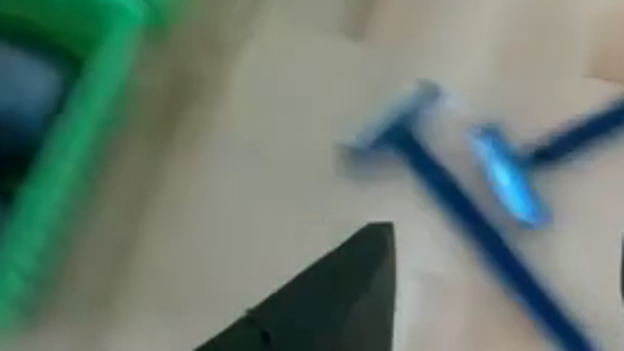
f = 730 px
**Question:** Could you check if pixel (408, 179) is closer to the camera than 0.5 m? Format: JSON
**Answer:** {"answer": true}

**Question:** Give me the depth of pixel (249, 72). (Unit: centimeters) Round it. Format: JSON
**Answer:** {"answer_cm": 28}

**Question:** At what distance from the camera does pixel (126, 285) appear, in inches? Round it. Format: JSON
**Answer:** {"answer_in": 10}

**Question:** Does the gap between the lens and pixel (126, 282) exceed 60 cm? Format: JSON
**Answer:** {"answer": false}

